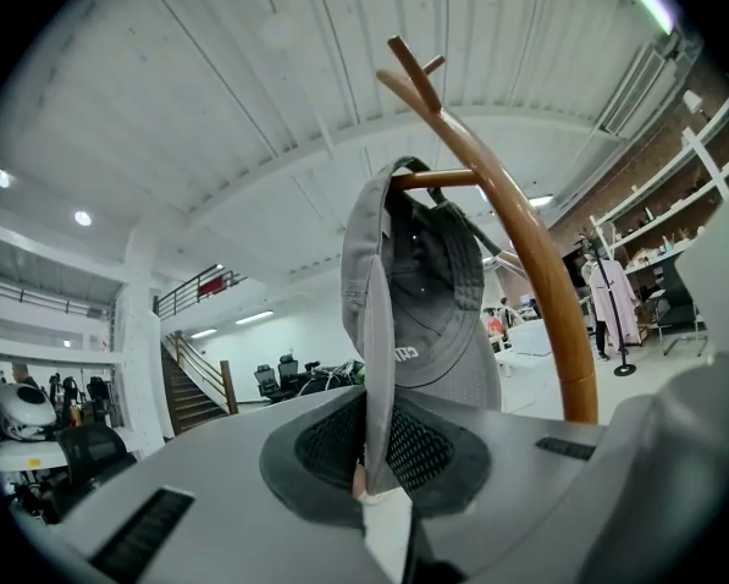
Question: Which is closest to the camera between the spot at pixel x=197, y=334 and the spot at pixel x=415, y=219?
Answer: The spot at pixel x=415, y=219

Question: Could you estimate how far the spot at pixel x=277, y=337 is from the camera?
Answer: Around 414 cm

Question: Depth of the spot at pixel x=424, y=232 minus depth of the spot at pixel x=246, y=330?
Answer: Around -406 cm

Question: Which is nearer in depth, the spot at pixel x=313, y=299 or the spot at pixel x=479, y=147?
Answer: The spot at pixel x=479, y=147

